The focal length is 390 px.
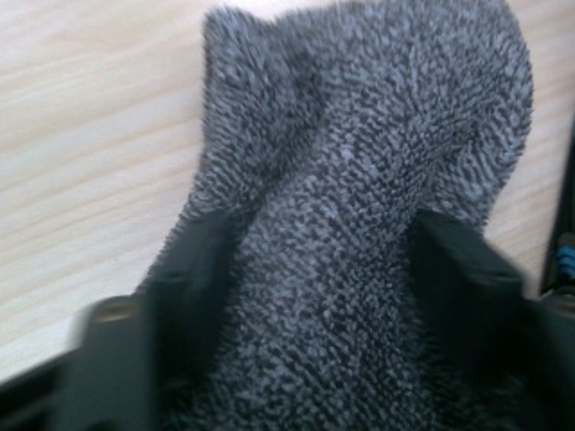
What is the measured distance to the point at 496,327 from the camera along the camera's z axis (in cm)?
6.5

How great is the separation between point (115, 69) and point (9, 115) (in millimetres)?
40

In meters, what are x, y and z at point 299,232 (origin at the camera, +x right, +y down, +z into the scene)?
(0.002, 0.004, 0.082)

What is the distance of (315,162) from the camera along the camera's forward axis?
0.09 m

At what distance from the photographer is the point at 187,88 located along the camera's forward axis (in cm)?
14.1

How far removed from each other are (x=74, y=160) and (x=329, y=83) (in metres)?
0.09

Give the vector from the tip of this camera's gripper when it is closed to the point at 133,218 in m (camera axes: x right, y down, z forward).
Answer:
(-0.058, -0.007, 0.011)

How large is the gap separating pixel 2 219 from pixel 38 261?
0.02 m

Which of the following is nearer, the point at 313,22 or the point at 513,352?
the point at 513,352

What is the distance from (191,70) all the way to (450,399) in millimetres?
131

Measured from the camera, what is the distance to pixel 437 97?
90mm

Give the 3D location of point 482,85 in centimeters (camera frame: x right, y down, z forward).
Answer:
(4.7, -3.1, 9.4)

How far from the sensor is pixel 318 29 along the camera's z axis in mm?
91

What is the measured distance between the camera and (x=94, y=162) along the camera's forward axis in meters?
0.13

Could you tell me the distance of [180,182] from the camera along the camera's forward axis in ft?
0.42

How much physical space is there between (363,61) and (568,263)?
0.08 meters

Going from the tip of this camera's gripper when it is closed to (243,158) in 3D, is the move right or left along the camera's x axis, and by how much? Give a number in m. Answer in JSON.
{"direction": "left", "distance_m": 0.019}

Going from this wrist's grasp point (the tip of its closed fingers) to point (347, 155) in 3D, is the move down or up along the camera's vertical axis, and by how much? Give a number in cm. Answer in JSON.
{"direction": "up", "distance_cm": 2.1}

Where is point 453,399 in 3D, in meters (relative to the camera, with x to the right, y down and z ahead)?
(0.033, 0.037, 0.078)

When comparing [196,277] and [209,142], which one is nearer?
[196,277]

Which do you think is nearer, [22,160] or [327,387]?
[327,387]

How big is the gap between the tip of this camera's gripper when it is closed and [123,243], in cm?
6.1

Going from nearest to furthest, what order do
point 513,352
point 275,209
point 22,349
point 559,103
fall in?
point 513,352 → point 275,209 → point 22,349 → point 559,103

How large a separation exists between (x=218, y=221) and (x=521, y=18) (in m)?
0.15

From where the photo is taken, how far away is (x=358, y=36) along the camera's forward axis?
9.0 centimetres

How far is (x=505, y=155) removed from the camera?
98mm

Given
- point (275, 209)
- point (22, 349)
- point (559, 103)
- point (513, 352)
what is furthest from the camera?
point (559, 103)
